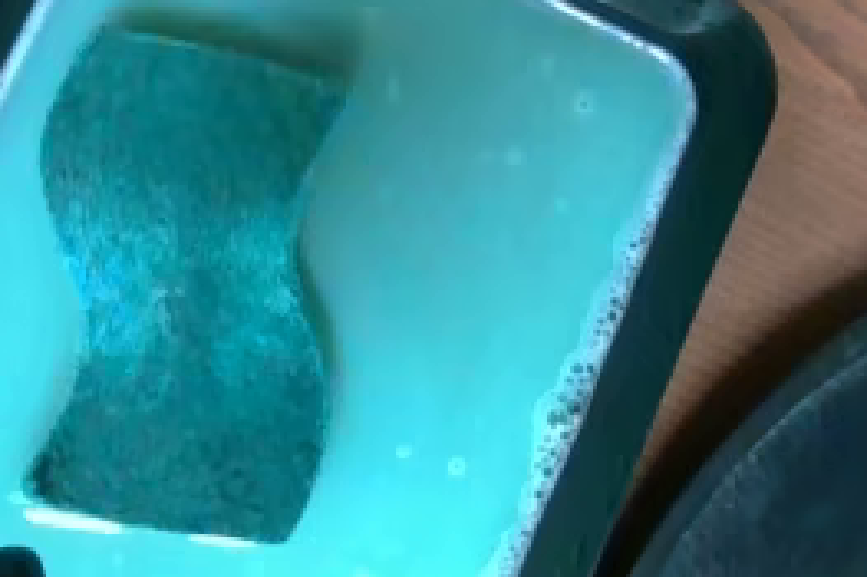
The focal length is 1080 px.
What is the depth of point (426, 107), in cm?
28.7
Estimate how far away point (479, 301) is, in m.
0.289
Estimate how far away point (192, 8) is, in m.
0.276
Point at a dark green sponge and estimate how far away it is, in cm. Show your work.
Location: (186, 130)
Edge pixels: (170, 528), (195, 44)
Size in pixels = √((195 − 170)² + (528 − 44)²) = 485 px
Physical size ≈ 11.5 cm
Distance = focal length × physical size ÷ size in pixels = 1080 × 11.5 ÷ 485 = 25.6 cm
